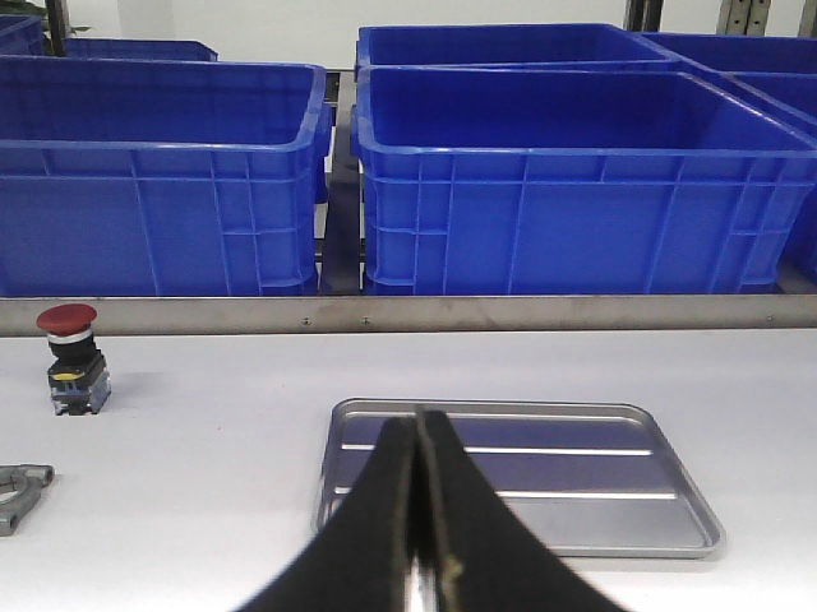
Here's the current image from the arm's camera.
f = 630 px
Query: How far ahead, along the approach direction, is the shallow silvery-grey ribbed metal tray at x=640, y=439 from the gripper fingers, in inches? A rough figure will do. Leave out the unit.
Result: 11
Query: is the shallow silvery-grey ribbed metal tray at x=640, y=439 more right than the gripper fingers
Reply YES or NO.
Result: YES
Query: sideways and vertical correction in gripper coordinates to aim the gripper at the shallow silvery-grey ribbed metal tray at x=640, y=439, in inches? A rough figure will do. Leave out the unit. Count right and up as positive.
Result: [6, -7]
